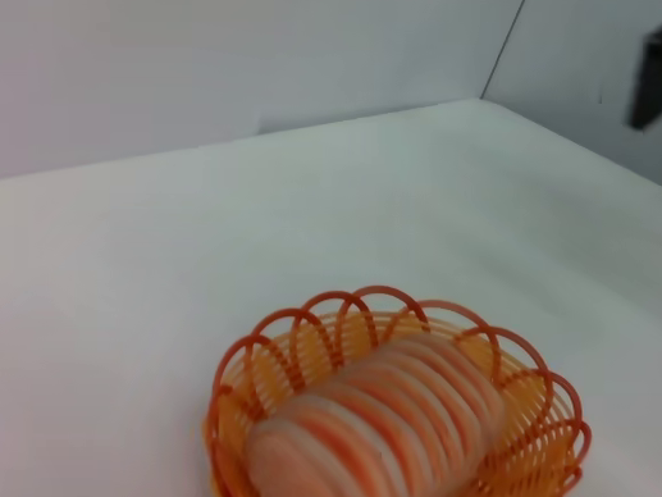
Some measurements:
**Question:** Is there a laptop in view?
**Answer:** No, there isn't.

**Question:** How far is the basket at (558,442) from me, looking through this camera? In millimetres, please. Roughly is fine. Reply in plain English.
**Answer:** Close to 323 mm.

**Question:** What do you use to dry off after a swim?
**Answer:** A towel

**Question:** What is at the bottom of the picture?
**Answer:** An orange woven basket

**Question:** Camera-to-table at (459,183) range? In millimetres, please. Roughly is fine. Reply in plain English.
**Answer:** Roughly 631 mm.

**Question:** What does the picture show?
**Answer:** An orange basket with looped edges holds a pale orange, ridged object on a white surface near plain grey walls.

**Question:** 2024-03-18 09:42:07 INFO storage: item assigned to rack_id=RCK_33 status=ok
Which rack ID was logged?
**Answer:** The logged rack ID is RCK_33.

